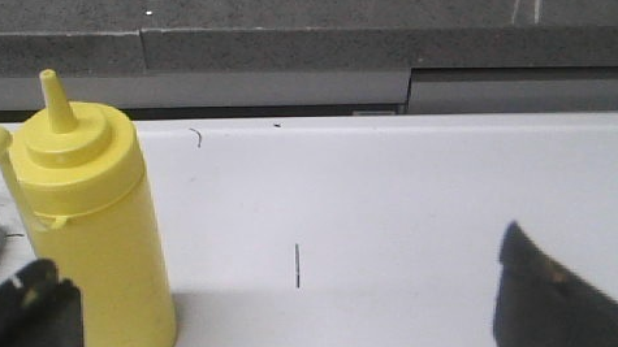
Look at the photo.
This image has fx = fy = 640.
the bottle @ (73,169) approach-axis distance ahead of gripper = 16 cm
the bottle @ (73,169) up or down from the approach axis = down
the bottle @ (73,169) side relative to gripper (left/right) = left
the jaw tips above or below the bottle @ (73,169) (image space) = below
